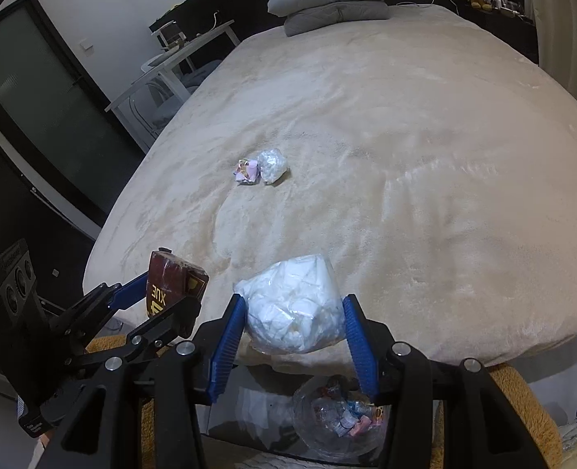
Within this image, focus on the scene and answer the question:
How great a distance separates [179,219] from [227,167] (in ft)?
0.463

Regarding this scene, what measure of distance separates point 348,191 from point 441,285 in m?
0.178

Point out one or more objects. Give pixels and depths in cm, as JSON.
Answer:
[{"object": "white wad", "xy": [295, 304], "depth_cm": 10.9}, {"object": "wrapper", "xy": [248, 171], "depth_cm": 43.8}, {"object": "trash bag", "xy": [339, 414], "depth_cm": 55.3}, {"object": "red box", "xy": [173, 280], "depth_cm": 15.7}]

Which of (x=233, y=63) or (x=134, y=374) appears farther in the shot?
(x=233, y=63)

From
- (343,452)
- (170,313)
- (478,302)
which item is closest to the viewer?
(170,313)

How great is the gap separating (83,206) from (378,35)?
1736 millimetres

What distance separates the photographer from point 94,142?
3.852 ft

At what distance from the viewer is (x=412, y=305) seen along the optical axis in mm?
249

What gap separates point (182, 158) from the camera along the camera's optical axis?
1.959ft

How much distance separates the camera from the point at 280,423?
60.6 centimetres

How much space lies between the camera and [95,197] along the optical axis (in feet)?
3.994

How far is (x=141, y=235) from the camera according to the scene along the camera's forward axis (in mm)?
467

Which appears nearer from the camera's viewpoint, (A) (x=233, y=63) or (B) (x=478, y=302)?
(B) (x=478, y=302)

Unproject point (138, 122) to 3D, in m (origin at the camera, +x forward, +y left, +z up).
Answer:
(1.317, 0.986, 0.738)

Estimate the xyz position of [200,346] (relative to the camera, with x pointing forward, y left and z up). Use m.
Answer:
(0.077, 0.031, -0.038)

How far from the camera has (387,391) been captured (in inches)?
2.27

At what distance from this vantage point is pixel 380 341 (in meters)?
0.079

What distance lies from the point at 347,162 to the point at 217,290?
11.02 inches
